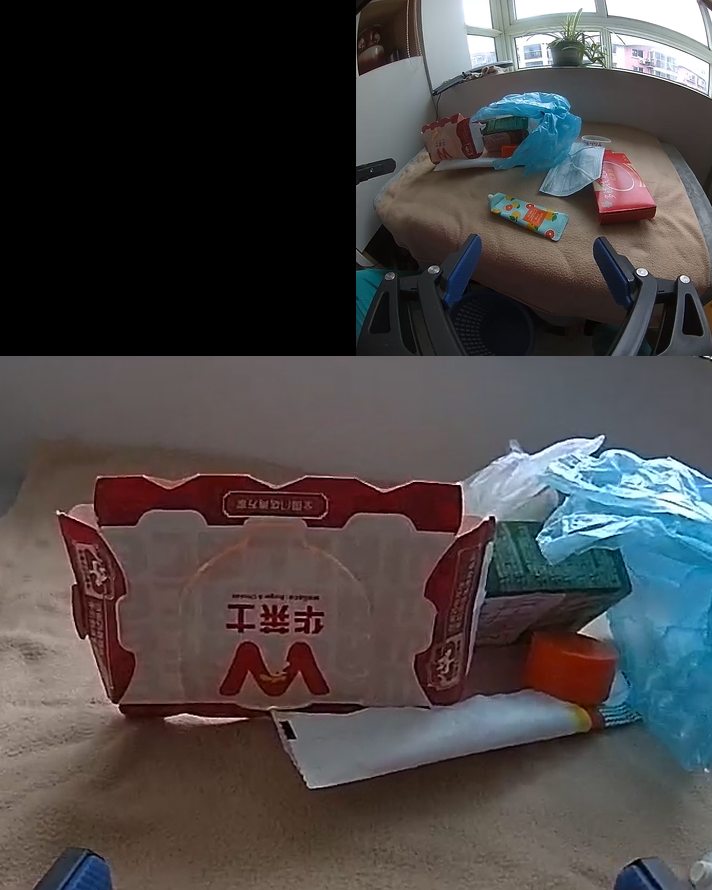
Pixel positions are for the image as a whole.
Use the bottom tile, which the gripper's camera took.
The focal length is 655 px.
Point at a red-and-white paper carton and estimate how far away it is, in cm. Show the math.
Position in the image: (276, 599)
Opposite edges: (71, 596), (476, 596)
Span in pixels = 476 − 71 = 405 px
Physical span ≈ 16.0 cm
Distance from the camera = focal length × physical span ÷ span in pixels = 655 × 16.0 ÷ 405 = 25.9 cm
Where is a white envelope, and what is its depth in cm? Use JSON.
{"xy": [429, 737], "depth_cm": 25.4}
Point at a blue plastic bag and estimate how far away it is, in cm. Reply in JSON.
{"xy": [693, 605], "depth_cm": 29.5}
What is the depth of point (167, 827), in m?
0.234
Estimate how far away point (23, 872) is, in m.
0.208
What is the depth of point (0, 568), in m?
0.349
